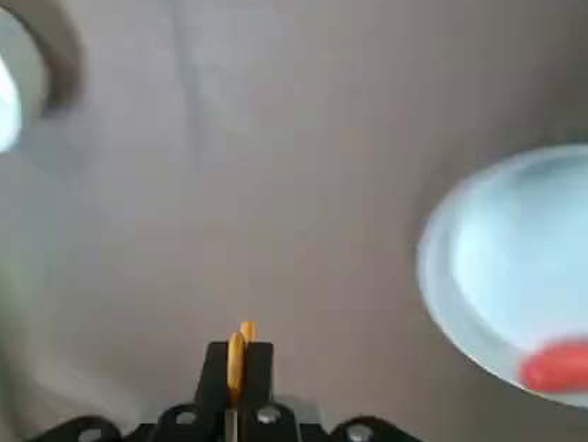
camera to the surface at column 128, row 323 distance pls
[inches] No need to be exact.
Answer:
22
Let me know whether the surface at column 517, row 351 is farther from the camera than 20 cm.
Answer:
yes
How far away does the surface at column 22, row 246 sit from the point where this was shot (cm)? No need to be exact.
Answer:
56
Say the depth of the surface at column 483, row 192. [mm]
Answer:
321
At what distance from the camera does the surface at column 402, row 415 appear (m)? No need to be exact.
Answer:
0.47
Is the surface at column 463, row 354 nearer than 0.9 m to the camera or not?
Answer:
yes
